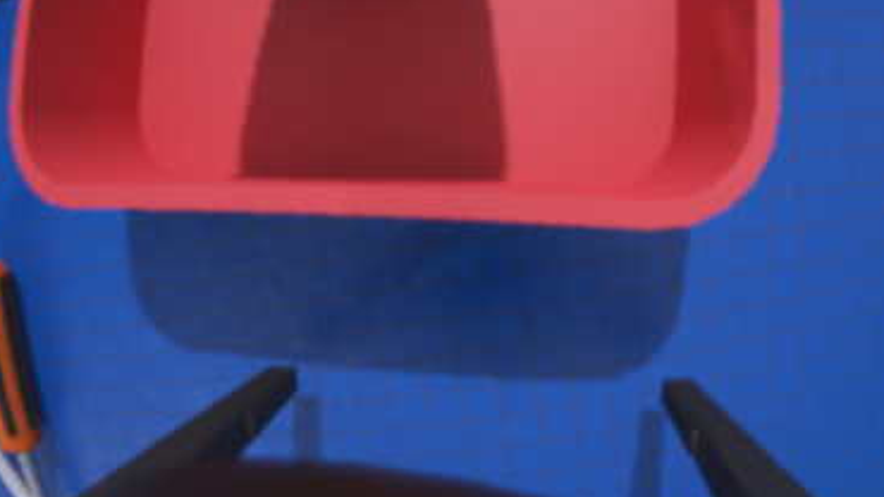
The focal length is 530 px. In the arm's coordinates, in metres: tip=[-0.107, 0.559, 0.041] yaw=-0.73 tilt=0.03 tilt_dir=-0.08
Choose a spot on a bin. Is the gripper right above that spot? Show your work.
Bin: pixel (452, 56)
Spot straight below the gripper: (478, 363)
Offset right in the picture ≈ -0.007 m
Offset up in the picture ≈ 0.083 m
Picture right, in the arm's axes = (cos(yaw), sin(yaw)) = (cos(-0.73), sin(-0.73)) = (0.745, -0.667)
Picture up, in the arm's axes = (-sin(yaw), cos(yaw)) = (0.667, 0.745)
Move = offset right × picture right + offset up × picture up = -0.007 × (0.745, -0.667) + 0.083 × (0.667, 0.745) = (0.050, 0.067) m
Goal = tip + move = (-0.107, 0.559) + (0.050, 0.067) = (-0.057, 0.626) m
Length of the move = √(0.050² + 0.067²) = 0.084 m
Lined up (within 0.02 m)? 0.084 ≥ 0.02, so no
